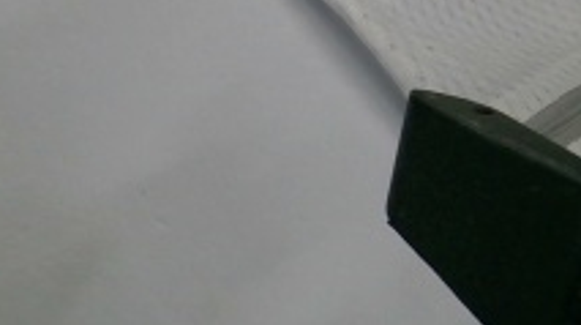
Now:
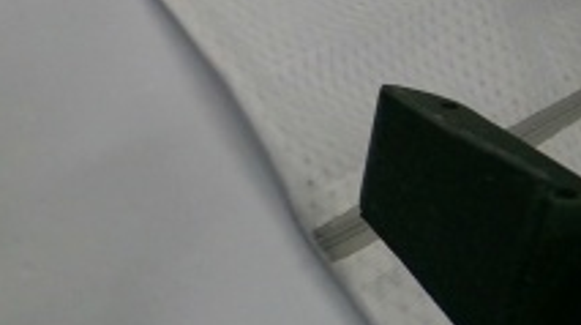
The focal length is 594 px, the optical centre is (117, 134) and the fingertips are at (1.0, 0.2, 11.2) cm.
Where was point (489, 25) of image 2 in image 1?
out of view
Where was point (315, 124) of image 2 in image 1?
[444, 52]
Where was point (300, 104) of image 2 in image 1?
[422, 34]
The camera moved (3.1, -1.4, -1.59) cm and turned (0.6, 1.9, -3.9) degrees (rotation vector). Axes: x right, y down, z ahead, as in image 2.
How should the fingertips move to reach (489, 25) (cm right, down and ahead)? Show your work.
Same point in image 1: out of view, so can't triangulate
Depth by eye ≈ 26.9 cm
Right of the camera ≈ 17.0 cm
Down from the camera ≈ -5.0 cm
Offset = (right, down, depth) - fingertips = (17.0, -5.0, 26.9) - (1.0, 0.2, 11.2) = (16.0, -5.2, 15.7) cm
If I closed now, would that point be between the fingertips? no
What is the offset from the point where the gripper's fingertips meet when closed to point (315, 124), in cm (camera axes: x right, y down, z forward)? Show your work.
Same point in image 1: (444, 52)
Lens distortion: small
With the camera's turn undone = (444, 52) rotated by (-0.6, -1.9, 3.9) degrees = (423, 81)
Parallax in x = 423 - 315 = 108 px
Pixels from centre = 423 - 117 = 306 px
Depth = (focal length * move right - pixels from centre * move ahead) / parallax = (594 * 3.1 - 306 * (-1.59)) / 108 = (1841.4 - (-486.54)) / 108 = 2327.94 / 108 = 21.6 cm
Right of the camera = (x - centre x) * depth / focal length = (315 - 117) * 21.6 / 594 = 7.2 cm
Down from the camera = (y - centre y) * depth / focal length = (124 - 134) * 21.6 / 594 = -0.4 cm
Offset = (right, down, depth) - fingertips = (7.2, -0.4, 21.6) - (1.0, 0.2, 11.2) = (6.2, -0.6, 10.4) cm
If I closed now, would that point be between the fingertips? no
